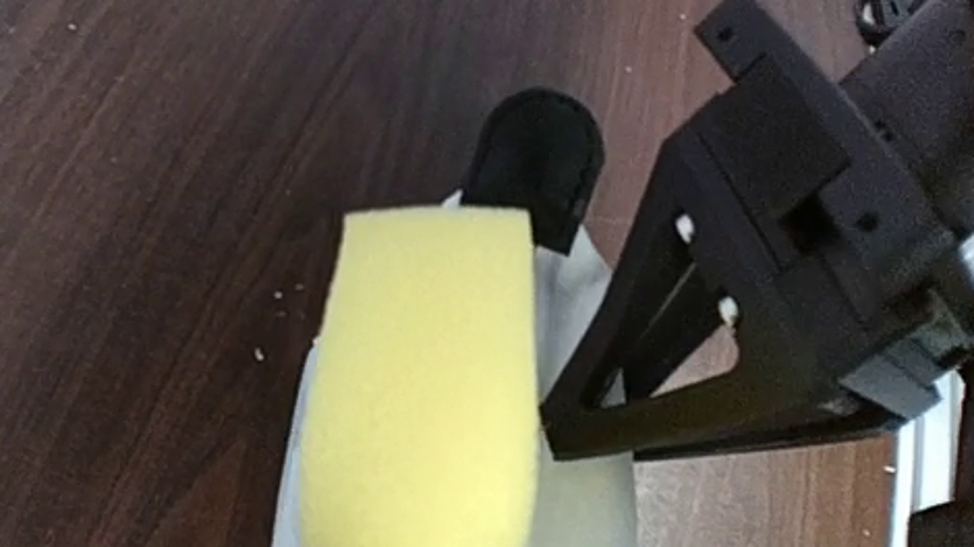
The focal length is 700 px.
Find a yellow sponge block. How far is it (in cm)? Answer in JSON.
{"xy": [421, 417], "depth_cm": 8.3}
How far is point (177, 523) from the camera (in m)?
0.193
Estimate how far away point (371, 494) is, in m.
0.078
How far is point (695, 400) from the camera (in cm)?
12.6
